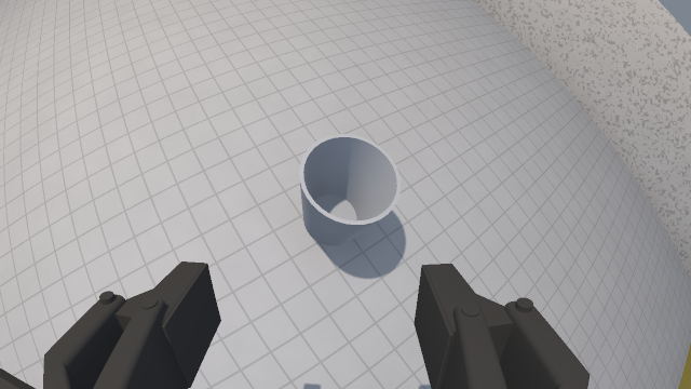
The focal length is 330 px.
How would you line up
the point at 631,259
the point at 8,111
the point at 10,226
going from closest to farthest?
the point at 10,226 → the point at 8,111 → the point at 631,259

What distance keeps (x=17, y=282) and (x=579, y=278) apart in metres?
0.633

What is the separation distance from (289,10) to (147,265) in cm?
40.6

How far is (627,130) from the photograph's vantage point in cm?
46.2

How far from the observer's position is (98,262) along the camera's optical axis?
22.8cm

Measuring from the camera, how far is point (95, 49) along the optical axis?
1.090 feet

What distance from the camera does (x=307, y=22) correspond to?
43.2 centimetres

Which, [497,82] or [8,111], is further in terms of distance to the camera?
[497,82]

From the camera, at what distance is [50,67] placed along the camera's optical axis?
0.303 m

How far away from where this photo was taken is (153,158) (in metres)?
0.285

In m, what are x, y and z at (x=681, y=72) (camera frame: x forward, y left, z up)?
(0.319, -0.585, 0.211)

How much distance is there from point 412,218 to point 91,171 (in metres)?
0.335

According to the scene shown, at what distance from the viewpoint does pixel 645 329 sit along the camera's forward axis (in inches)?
12.74

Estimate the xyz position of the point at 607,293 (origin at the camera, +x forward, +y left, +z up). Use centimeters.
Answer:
(33.5, -36.3, -13.7)

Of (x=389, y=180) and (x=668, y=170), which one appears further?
(x=668, y=170)

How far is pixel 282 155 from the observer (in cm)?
31.9

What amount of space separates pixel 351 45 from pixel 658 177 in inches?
25.09
